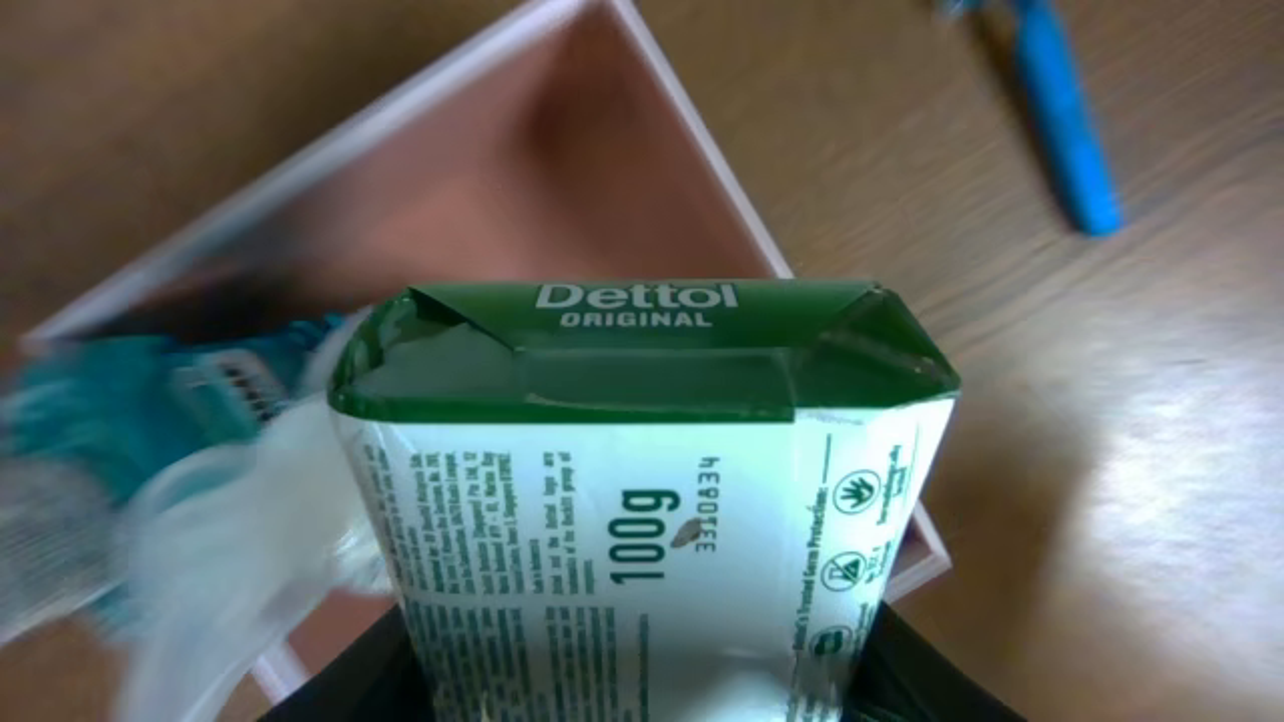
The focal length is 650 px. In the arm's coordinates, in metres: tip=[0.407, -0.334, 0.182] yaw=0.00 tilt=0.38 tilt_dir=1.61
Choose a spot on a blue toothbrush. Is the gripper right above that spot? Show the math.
Blue toothbrush: pixel (1046, 61)
Spot straight below the gripper: (637, 592)
Gap right in the image: about 0.149 m
Gap up in the image: about 0.137 m
Image right, in the arm's axes = (cos(yaw), sin(yaw)) = (cos(0.00), sin(0.00)) = (1.000, 0.000)
Image up, in the arm's axes = (-sin(yaw), cos(yaw)) = (0.000, 1.000)
Move = gap right * image right + gap up * image up = 0.149 * (1.000, 0.000) + 0.137 * (0.000, 1.000) = (0.149, 0.137) m
Target = tip + move = (0.407, -0.334) + (0.149, 0.137) = (0.556, -0.197) m
Distance to move = sqrt(0.149^2 + 0.137^2) = 0.202 m
Lined up (within 0.02 m)? 0.202 >= 0.02, so no
